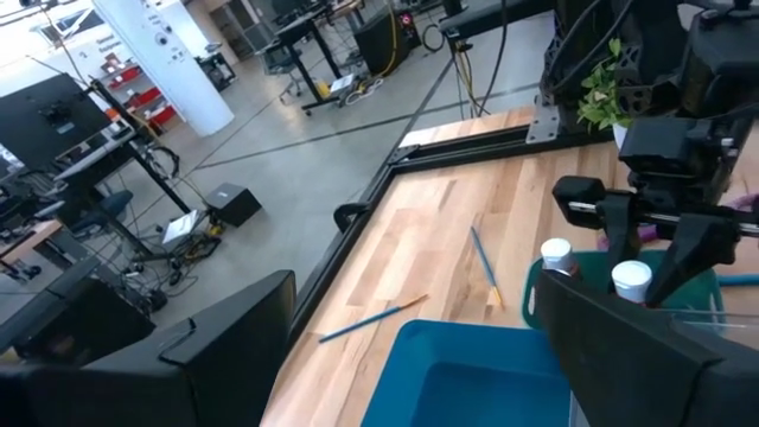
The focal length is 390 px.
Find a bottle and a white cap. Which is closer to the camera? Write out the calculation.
Bottle: pixel (557, 254), depth ≈ 35.6 cm
White cap: pixel (631, 272), depth ≈ 30.1 cm
Depths: 30.1 < 35.6
Closer to the camera: white cap
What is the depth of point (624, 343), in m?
0.074
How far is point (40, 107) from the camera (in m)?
2.549
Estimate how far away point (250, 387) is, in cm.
7.9
